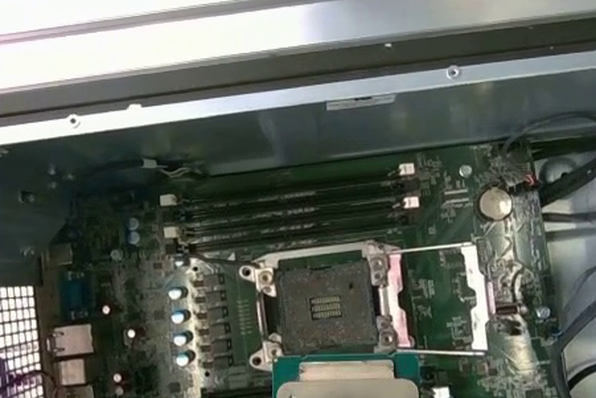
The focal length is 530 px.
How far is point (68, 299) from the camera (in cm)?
32.3
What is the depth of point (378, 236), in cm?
33.1
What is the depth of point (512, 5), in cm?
35.8
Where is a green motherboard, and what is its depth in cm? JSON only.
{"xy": [197, 278], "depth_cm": 33.2}
